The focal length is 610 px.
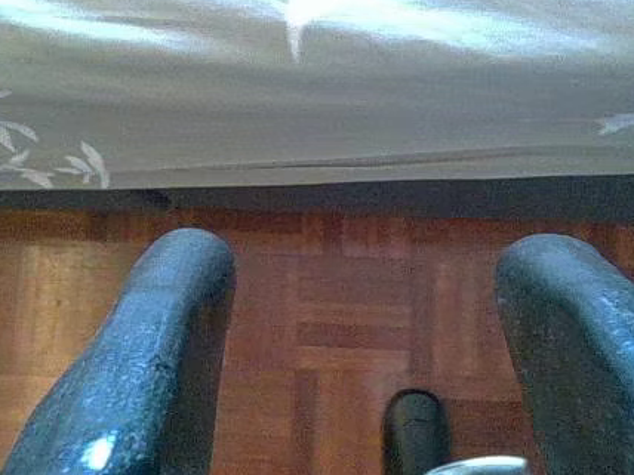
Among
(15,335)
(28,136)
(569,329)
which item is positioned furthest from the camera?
(15,335)

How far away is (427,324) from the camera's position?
0.671 m

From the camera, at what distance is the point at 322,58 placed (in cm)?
30.4

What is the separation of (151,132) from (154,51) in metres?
0.071

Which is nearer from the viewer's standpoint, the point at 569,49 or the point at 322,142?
the point at 569,49

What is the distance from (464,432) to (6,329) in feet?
1.756

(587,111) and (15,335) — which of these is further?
(15,335)

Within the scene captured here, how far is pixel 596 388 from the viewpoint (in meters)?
0.069

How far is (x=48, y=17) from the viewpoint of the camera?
0.303 metres

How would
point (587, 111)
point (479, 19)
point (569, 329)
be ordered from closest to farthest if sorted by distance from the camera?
point (569, 329) → point (479, 19) → point (587, 111)

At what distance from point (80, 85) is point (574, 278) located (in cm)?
31.3

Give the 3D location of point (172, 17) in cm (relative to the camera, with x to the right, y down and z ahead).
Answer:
(-7.2, -11.0, 29.7)

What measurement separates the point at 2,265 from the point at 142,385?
2.397 feet

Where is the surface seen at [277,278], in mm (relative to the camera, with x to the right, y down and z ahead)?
(-45, 48, 685)

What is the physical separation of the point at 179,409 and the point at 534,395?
0.055 metres

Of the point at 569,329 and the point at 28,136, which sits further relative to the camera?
the point at 28,136

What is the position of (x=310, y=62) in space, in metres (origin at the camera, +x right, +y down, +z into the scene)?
(-0.004, -0.090, 0.307)

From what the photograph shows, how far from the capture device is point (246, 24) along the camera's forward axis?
29.6 cm

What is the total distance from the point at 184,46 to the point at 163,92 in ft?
0.115

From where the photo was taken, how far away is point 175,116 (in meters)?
0.350

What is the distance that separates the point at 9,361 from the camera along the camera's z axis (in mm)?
692

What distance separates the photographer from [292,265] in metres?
0.685

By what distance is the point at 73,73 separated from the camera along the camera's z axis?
32.4cm
